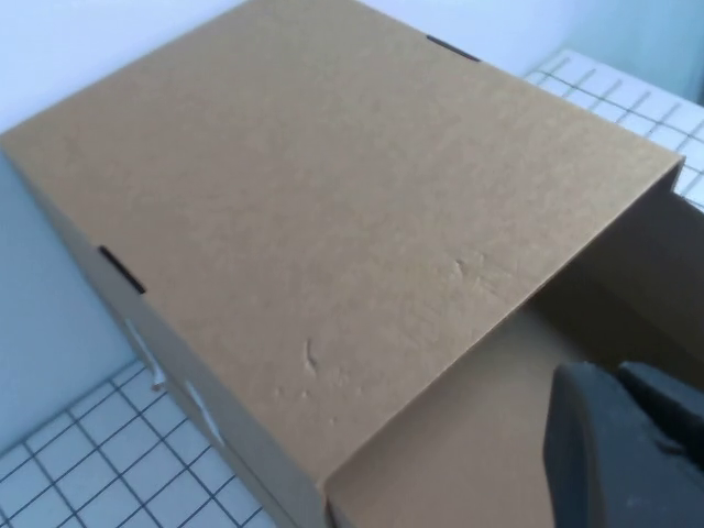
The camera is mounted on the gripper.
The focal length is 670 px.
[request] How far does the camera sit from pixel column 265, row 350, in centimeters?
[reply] 30.4 centimeters
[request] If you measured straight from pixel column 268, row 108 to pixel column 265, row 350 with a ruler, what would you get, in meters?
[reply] 0.182 meters
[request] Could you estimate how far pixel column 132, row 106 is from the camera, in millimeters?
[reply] 439 millimeters
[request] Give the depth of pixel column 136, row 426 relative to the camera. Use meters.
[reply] 0.665 meters
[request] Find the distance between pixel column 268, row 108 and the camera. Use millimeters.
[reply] 422 millimeters
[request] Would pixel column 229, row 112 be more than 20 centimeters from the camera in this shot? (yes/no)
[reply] yes
